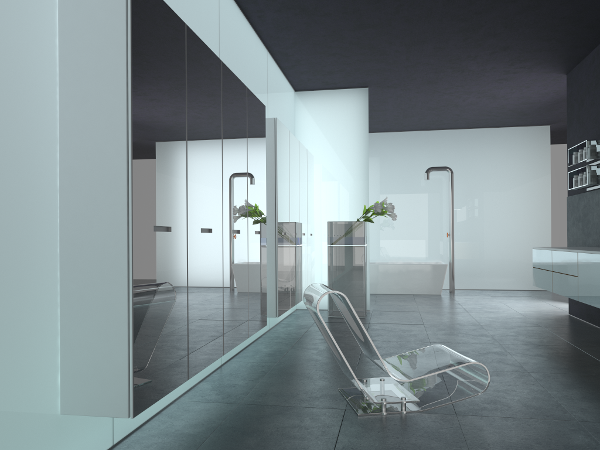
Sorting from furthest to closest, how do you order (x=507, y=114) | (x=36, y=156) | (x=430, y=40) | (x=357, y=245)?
(x=507, y=114) > (x=357, y=245) > (x=430, y=40) > (x=36, y=156)

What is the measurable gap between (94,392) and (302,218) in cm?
500

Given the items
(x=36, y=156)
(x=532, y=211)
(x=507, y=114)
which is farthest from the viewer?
(x=532, y=211)

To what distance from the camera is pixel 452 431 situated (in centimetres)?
329

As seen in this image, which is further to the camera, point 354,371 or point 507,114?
point 507,114

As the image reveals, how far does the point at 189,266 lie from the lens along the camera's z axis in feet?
10.7

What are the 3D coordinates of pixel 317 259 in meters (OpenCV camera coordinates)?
(0.30, 0.39, 8.92)

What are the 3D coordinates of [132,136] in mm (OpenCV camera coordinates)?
(-821, -491, 2549)

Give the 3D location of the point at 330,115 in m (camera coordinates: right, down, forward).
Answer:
(0.53, -2.06, 8.88)

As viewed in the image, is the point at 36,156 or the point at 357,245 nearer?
the point at 36,156

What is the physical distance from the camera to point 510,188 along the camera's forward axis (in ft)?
39.4

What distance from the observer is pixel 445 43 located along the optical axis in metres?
6.83

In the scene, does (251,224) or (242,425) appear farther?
(251,224)

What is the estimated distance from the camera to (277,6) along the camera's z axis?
5710 millimetres

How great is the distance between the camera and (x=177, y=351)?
3.05 metres

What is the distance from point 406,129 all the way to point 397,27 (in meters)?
6.13

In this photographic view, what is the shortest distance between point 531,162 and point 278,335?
826 cm

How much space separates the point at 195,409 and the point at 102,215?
182cm

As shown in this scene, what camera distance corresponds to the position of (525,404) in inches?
150

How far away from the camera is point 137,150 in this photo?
2.59 meters

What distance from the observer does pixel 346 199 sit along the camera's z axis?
8833 millimetres

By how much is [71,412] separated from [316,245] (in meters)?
6.52

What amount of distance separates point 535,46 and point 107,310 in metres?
6.70
